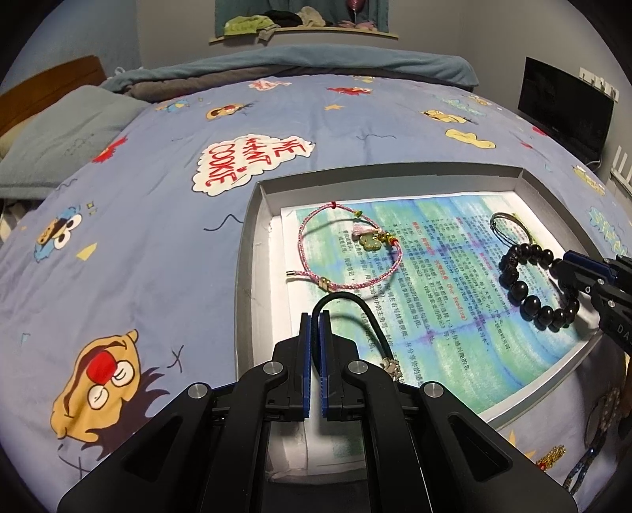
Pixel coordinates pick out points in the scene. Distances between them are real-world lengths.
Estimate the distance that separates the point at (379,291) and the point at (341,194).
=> approx. 9.2 centimeters
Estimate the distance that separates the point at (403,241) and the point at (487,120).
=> approx. 60.3 centimeters
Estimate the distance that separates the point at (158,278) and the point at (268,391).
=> approx. 14.2 centimeters
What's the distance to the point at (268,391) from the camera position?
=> approx. 7.0 centimeters
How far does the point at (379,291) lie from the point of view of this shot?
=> approx. 14.6 centimeters
